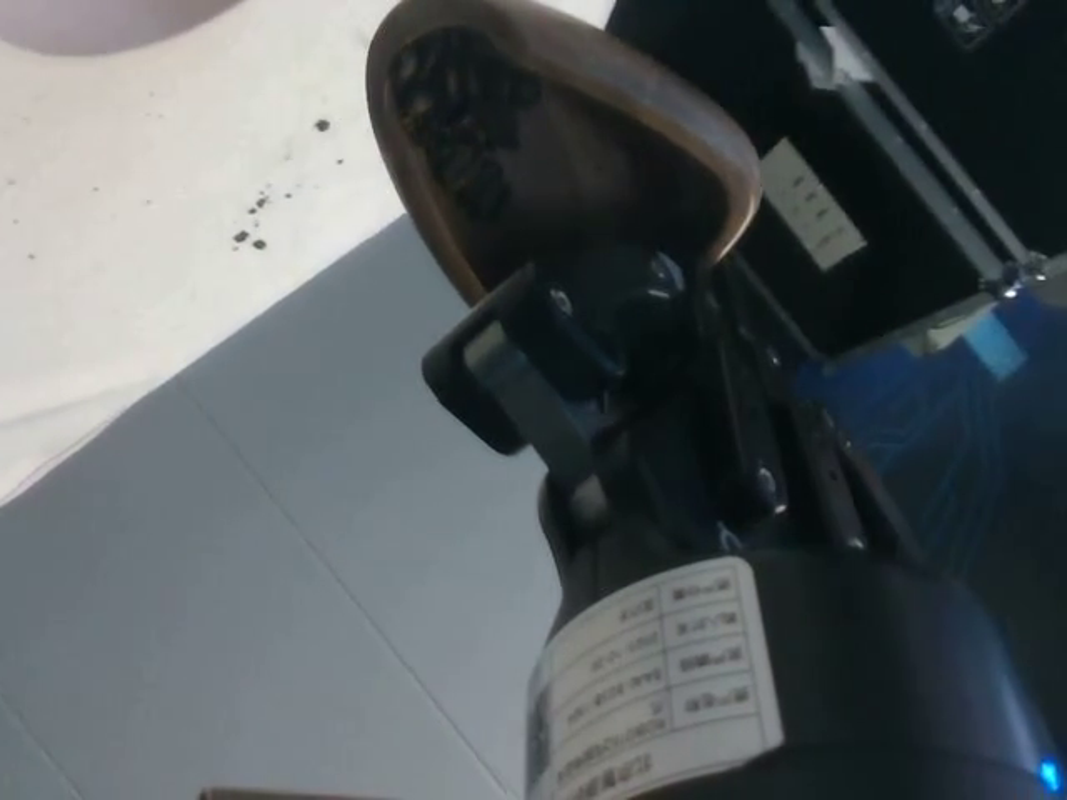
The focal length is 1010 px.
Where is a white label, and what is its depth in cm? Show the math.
Location: (794, 190)
Opposite edges: (767, 156), (846, 258)
Apparent size = sqrt((846 - 767)^2 + (258 - 156)^2) = 129 px
Real size ≈ 31.6 cm
Depth = focal length * real size / apparent size = 1010 * 31.6 / 129 = 247.4 cm
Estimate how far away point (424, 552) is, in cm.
137.5
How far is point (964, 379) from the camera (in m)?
2.981
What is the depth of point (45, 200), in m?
0.426
